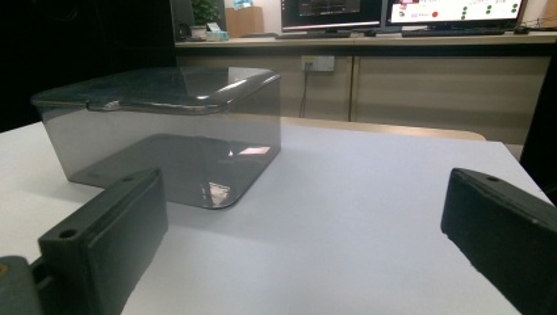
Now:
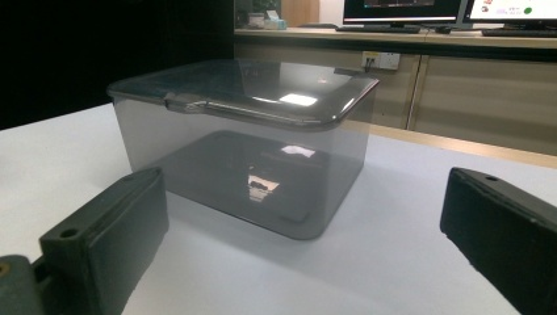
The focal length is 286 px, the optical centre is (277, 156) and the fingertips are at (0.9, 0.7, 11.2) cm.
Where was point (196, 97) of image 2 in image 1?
[114, 97]
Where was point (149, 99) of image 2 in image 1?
[72, 103]
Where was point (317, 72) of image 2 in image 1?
[235, 70]
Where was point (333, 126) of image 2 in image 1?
[228, 109]
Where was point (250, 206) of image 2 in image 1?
[175, 190]
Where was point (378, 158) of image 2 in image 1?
[298, 143]
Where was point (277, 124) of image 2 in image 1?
[182, 111]
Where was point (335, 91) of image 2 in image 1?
[238, 81]
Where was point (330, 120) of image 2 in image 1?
[225, 103]
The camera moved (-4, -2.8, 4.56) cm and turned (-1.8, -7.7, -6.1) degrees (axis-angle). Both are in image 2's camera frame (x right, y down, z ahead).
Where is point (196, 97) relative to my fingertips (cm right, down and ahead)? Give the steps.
In image 1: (114, 97)
Lens distortion: small
Without the rotation = (114, 97) rotated by (1.8, 7.7, 6.1) degrees = (168, 77)
Disparity in x = 168 − 196 = -28 px
Pixels from centre = 168 − 277 = -109 px
Depth = (focal length × move right − pixels from centre × move ahead) ÷ disparity = (286 × (-4) − (-109) × 4.56) ÷ (-28) = (-1144 − (-497.04)) ÷ (-28) = -646.96 ÷ (-28) = 23.1 cm
Right of the camera = (x − centre x) × depth ÷ focal length = (196 − 277) × 23.1 ÷ 286 = -6.5 cm
Down from the camera = (y − centre y) × depth ÷ focal length = (97 − 156) × 23.1 ÷ 286 = -4.8 cm
Offset = (right, down, depth) − fingertips = (-6.5, -4.8, 23.1) − (0.9, 0.7, 11.2) = (-7.4, -5.5, 11.9) cm
If I closed now, would that point be between the fingertips? no
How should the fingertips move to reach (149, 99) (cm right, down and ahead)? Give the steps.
In image 1: (72, 103)
Lens distortion: small
Without the rotation = (72, 103) rotated by (1.8, 7.7, 6.1) degrees = (131, 80)
Disparity in y = 80 − 99 = -19 px
Pixels from centre = 80 − 156 = -76 px
Depth = (focal length × move down − pixels from centre × move ahead) ÷ disparity = (286 × (-2.8) − (-76) × 4.56) ÷ (-19) = (-800.8 − (-346.56)) ÷ (-19) = -454.24 ÷ (-19) = 23.9 cm
Right of the camera ≈ -10.8 cm
Down from the camera ≈ -4.9 cm
Offset = (right, down, depth) − fingertips = (-10.8, -4.9, 23.9) − (0.9, 0.7, 11.2) = (-11.7, -5.6, 12.7) cm
If I closed now, would that point be between the fingertips? no
